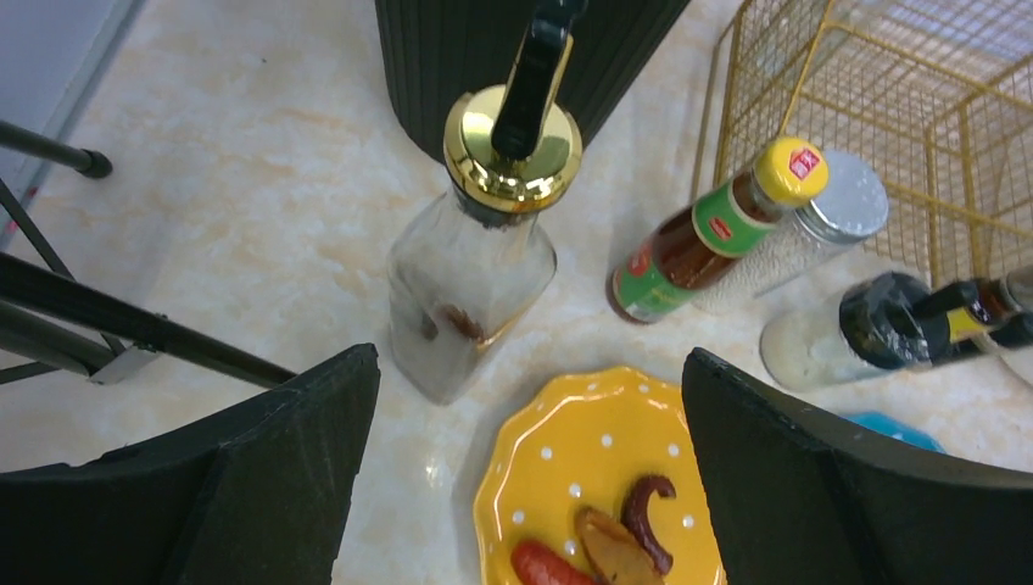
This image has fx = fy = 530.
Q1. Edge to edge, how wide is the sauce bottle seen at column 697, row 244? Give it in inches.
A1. about 1.6 in

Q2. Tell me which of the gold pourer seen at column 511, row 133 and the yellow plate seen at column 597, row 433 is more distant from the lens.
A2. the yellow plate

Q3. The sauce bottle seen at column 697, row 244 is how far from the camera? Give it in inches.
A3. about 11.8 in

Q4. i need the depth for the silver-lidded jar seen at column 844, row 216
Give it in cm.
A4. about 29.5 cm

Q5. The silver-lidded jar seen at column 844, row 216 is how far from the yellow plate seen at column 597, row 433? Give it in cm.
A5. about 20.5 cm

